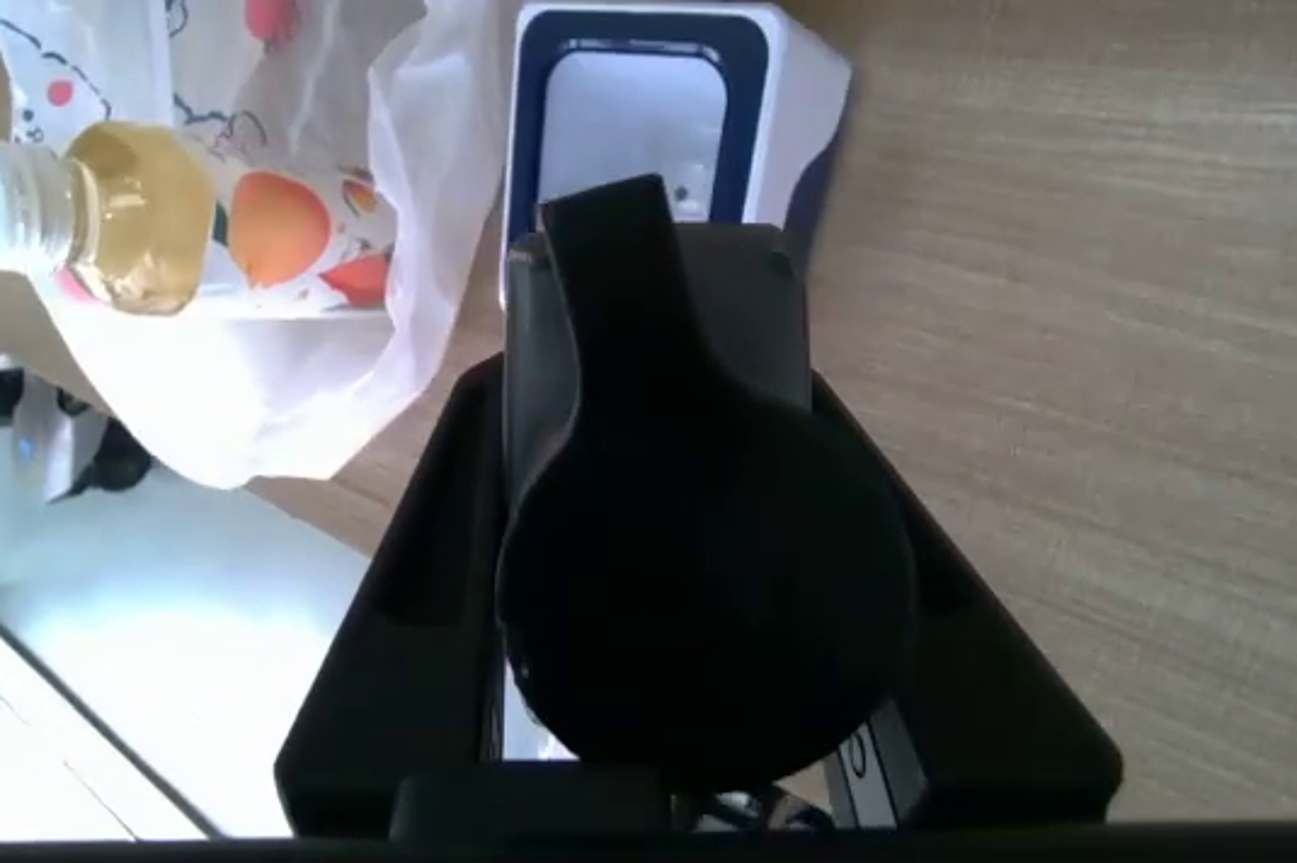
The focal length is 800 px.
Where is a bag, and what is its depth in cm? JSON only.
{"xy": [311, 76], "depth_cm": 39.1}
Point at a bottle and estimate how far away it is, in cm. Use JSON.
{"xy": [144, 221], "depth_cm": 25.2}
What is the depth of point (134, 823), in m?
2.056
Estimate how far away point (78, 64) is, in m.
0.320
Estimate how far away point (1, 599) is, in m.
2.436
